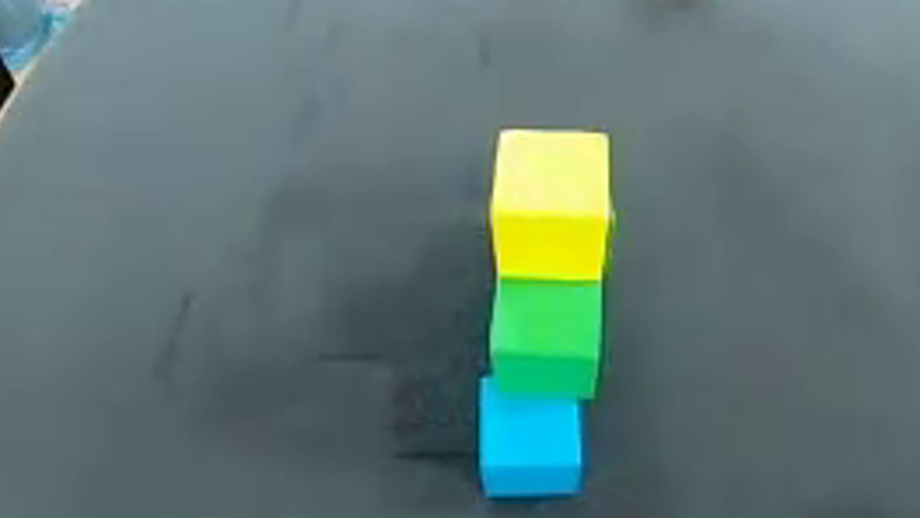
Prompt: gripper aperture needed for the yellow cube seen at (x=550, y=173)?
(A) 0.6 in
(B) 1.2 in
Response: B

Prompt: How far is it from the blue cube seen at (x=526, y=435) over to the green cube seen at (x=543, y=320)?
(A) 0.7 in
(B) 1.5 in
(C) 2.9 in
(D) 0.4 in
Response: B

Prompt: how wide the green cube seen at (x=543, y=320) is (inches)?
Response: 1.2 in.

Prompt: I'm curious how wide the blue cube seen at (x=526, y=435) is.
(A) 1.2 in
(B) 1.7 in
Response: A

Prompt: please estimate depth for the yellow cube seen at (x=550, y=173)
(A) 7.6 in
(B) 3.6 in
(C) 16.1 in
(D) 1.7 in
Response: A

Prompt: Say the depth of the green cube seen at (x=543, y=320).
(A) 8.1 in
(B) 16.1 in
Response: A

